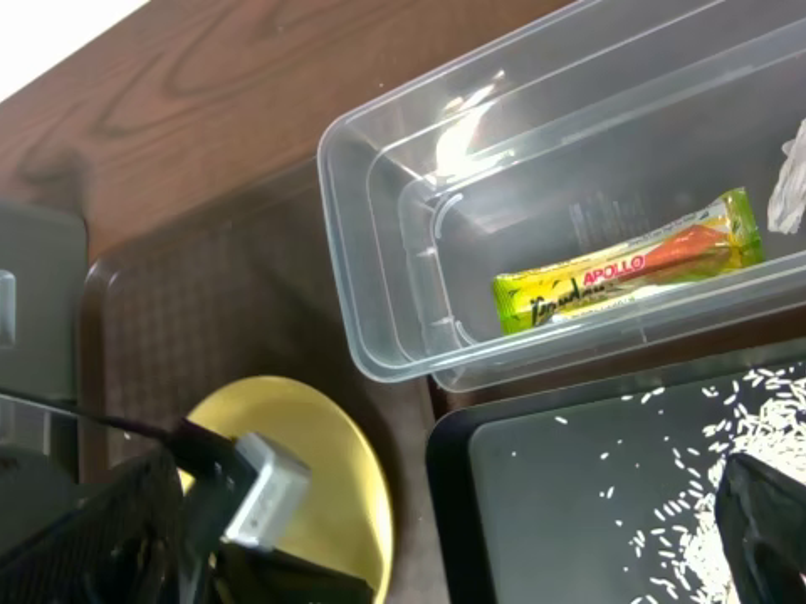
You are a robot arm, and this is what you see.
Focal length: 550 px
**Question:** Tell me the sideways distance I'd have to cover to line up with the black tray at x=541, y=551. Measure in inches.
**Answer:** Right: 2.1 inches

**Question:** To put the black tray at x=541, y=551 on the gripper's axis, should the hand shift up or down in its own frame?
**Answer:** Down

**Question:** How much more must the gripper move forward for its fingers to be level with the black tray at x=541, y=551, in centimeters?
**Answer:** Roughly 13.8 centimeters

